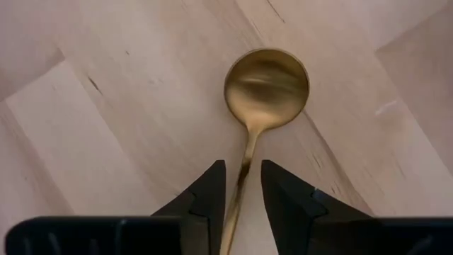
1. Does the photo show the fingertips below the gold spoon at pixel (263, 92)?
yes
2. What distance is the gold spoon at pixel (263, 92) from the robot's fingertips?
around 3.6 centimetres
